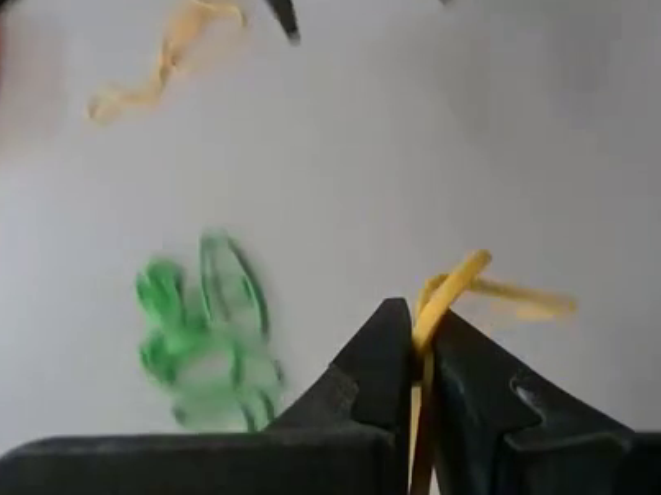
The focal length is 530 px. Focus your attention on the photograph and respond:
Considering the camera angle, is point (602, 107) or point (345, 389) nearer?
point (345, 389)

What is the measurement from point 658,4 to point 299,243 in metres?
0.229

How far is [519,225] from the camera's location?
25.3cm

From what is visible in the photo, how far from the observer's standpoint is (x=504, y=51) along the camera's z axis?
29.0 centimetres

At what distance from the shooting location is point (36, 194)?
1.449ft

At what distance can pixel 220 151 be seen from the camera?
36.3cm

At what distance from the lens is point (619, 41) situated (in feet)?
0.857

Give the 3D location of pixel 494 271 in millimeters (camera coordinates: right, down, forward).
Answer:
(79, 11, 251)

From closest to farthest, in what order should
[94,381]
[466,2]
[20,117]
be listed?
[466,2]
[94,381]
[20,117]

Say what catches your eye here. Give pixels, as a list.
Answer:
- yellow rubber band [466,282]

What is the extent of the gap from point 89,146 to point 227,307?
21.1 centimetres

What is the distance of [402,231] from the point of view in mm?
280

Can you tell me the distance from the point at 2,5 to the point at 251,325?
0.533 meters

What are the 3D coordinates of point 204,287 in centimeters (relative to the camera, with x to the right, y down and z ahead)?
(-7.6, 2.4, 32.7)

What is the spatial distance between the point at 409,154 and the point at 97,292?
0.230 metres

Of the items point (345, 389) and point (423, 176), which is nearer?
point (345, 389)

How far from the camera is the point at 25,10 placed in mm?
572

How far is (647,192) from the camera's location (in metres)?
0.231
